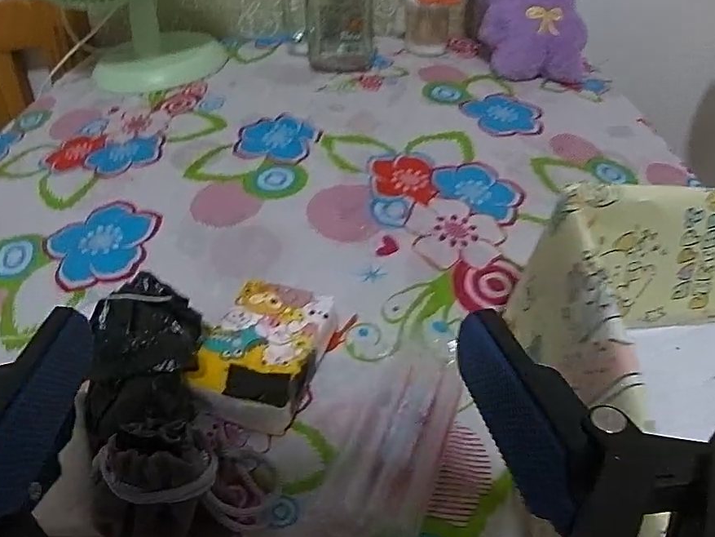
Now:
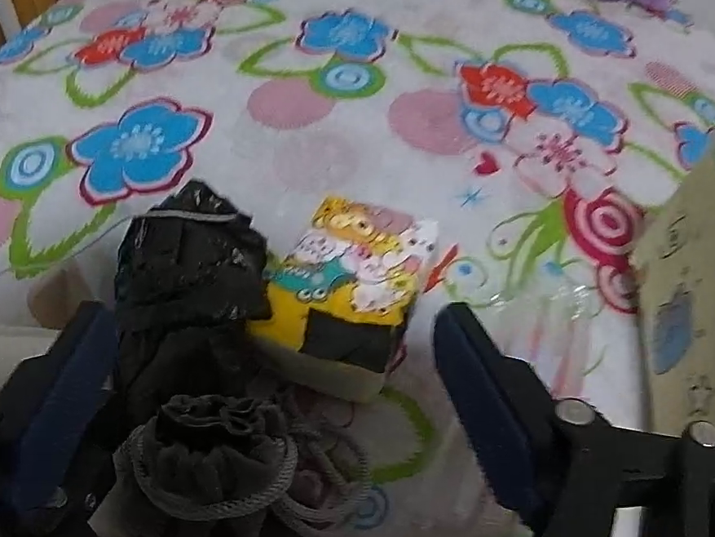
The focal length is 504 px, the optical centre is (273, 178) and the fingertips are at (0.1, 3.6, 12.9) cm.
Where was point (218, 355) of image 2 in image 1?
[160, 397]
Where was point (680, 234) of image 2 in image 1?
[532, 291]
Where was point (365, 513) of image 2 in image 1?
[280, 516]
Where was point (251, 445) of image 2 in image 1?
[181, 450]
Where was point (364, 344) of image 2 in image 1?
[270, 388]
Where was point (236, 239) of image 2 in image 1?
[176, 314]
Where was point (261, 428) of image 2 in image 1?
[189, 440]
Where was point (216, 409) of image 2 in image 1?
[157, 427]
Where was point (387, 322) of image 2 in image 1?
[288, 372]
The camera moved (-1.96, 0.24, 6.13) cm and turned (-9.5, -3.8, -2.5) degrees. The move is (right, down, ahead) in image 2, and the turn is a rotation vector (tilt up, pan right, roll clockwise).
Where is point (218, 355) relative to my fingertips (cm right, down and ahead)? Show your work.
In image 1: (160, 397)
Lens distortion: too large to triangulate
Depth ~ 14.4 cm
Right of the camera ~ -1.6 cm
Down from the camera ~ 5.3 cm
From the fingertips = (right, down, depth) - fingertips = (-1.6, 5.3, 14.4) - (0.1, 3.6, 12.9) = (-1.7, 1.7, 1.5) cm
Is that point where the fingertips would close? no
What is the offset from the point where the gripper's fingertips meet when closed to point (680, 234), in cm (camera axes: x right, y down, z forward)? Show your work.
In image 1: (532, 291)
Lens distortion: too large to triangulate
Depth ~ 13.8 cm
Right of the camera ~ 14.8 cm
Down from the camera ~ 2.1 cm
From the fingertips = (right, down, depth) - fingertips = (14.8, 2.1, 13.8) - (0.1, 3.6, 12.9) = (14.7, -1.5, 0.9) cm
Is that point where the fingertips would close? no
